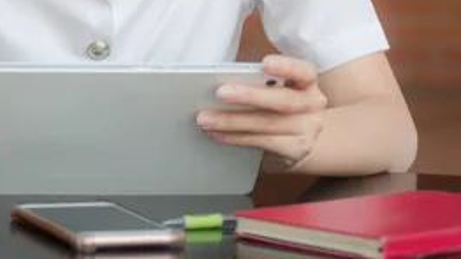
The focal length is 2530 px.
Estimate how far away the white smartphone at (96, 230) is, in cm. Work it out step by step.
Opposite edges: (10, 212), (183, 244)
True size across the line of sight ≈ 13.4 cm
Apparent size = √((183 - 10)² + (244 - 212)²) = 176 px
Depth = focal length · true size / apparent size = 2530 · 13.4 / 176 = 192.6 cm
